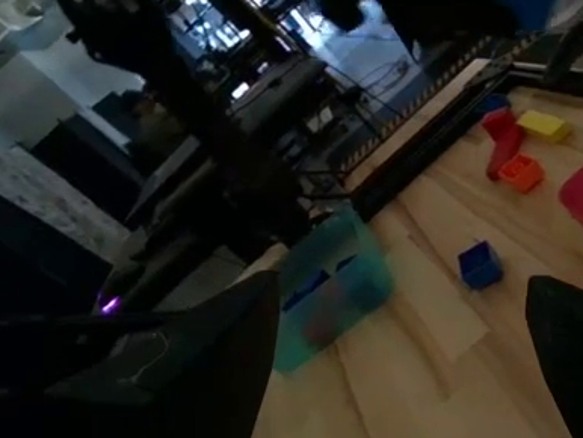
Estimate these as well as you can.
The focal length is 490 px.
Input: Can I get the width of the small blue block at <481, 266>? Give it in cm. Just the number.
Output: 3.7
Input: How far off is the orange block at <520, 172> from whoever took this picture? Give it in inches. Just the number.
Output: 19.4
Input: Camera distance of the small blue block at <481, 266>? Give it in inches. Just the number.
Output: 17.0
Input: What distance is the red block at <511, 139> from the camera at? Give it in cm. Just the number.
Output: 56.1
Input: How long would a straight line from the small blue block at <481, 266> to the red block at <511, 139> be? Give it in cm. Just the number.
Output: 19.4
